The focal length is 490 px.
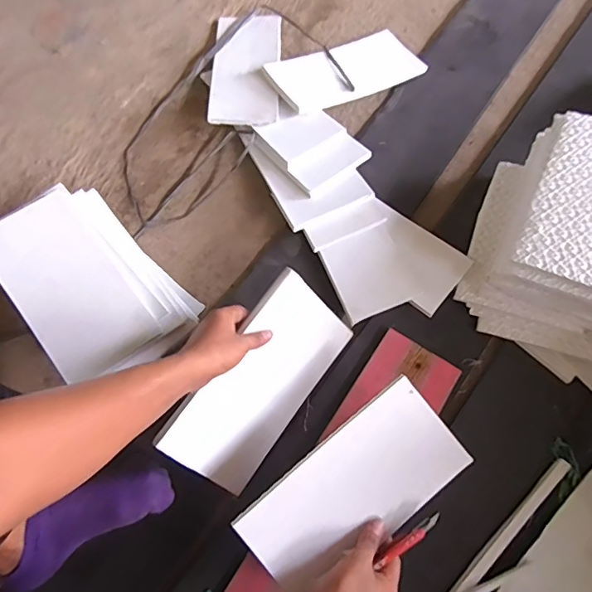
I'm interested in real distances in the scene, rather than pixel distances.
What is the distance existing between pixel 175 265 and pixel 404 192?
0.409 meters

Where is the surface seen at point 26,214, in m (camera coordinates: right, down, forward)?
(-0.391, -0.118, 0.705)

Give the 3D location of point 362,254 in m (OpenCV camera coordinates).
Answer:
(0.101, -0.064, 0.739)

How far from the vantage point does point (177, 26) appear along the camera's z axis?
0.932 meters

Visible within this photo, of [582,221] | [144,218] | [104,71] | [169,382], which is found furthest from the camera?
[104,71]

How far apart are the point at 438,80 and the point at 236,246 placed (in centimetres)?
49.5

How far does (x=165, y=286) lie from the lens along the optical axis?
0.717 metres

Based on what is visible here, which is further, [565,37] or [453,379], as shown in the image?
[565,37]

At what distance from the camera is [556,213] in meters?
0.641

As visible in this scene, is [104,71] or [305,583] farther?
[104,71]

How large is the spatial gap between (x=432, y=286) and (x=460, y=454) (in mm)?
250

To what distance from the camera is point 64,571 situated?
24.41 inches

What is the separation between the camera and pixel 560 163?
66.7 centimetres

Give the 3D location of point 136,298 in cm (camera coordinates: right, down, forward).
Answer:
(-22.2, 0.4, 67.8)

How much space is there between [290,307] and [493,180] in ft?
1.392

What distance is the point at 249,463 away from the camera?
673mm

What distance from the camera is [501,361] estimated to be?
0.752 metres

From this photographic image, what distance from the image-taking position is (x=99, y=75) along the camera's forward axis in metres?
0.890

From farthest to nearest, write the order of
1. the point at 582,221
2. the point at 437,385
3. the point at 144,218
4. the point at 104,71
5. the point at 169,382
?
the point at 104,71 > the point at 144,218 > the point at 437,385 > the point at 582,221 > the point at 169,382

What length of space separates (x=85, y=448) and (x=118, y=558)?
0.938ft

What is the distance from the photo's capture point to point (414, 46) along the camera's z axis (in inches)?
37.12

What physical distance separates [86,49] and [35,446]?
2.619 ft

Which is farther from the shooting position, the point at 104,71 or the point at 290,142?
the point at 104,71
